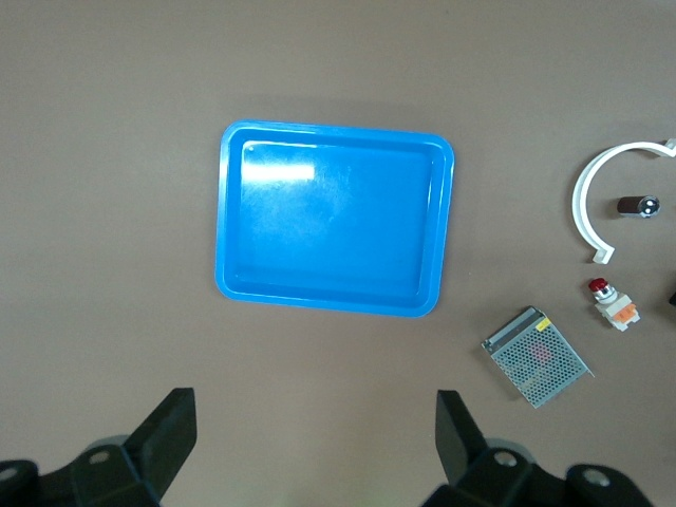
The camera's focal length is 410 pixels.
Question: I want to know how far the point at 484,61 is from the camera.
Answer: approx. 580 millimetres

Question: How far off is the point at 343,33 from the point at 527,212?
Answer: approx. 374 millimetres

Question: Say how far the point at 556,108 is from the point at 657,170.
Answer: approx. 176 millimetres

